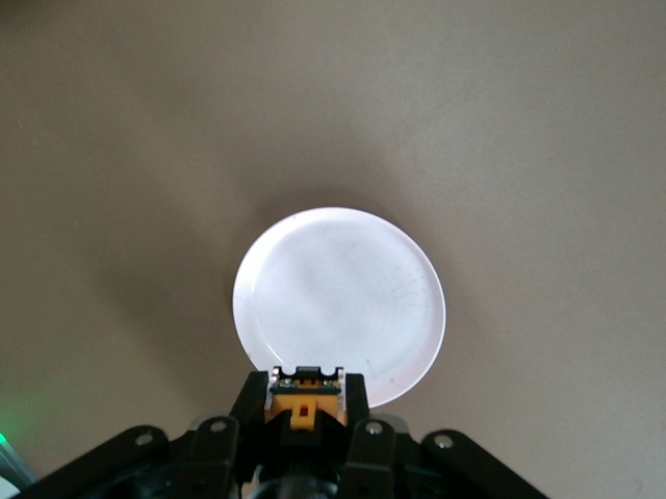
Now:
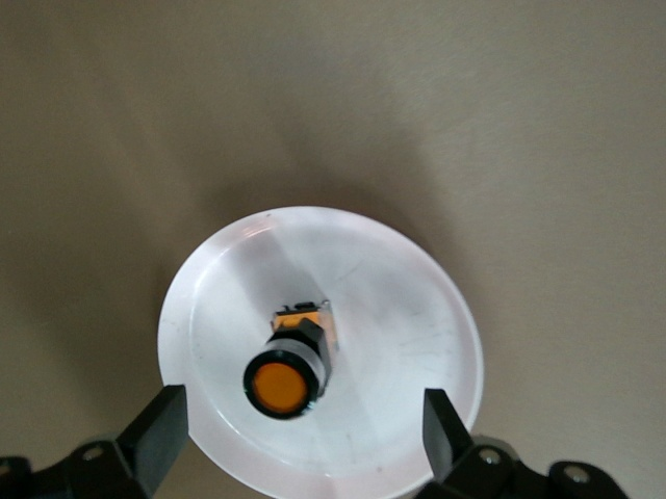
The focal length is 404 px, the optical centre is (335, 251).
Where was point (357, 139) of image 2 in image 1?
[343, 162]
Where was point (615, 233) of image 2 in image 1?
[515, 197]
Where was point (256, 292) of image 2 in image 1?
[292, 271]
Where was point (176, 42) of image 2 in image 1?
[220, 118]
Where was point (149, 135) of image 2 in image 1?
[209, 179]
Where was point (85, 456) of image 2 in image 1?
on the gripper
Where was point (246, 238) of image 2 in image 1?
[282, 236]
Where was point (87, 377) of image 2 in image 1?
[184, 350]
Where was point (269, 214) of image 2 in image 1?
[294, 217]
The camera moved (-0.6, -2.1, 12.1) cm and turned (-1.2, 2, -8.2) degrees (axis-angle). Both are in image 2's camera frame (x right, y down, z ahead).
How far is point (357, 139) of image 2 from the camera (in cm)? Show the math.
Match in image 1: (343, 162)
Lens distortion: small
With the camera's turn undone = (343, 162) rotated by (1.2, -2, 8.2) degrees = (342, 154)
Disparity in x = 342 - 357 = -15 px
Pixels from centre = 342 - 335 = 7 px
Depth = (focal length · move right - pixels from centre · move ahead) / disparity = (404 · (-0.6) - 7 · 12.1) / (-15) = (-242.4 - 84.7) / (-15) = -327.1 / (-15) = 21.8 cm
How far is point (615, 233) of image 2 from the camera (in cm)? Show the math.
Match in image 1: (515, 197)
Lens distortion: small
With the camera's turn undone = (515, 197) rotated by (1.2, -2, 8.2) degrees = (505, 214)
Disparity in x = 505 - 615 = -110 px
Pixels from centre = 505 - 335 = 170 px
Depth = (focal length · move right - pixels from centre · move ahead) / disparity = (404 · (-0.6) - 170 · 12.1) / (-110) = (-242.4 - 2057) / (-110) = -2299.4 / (-110) = 20.9 cm
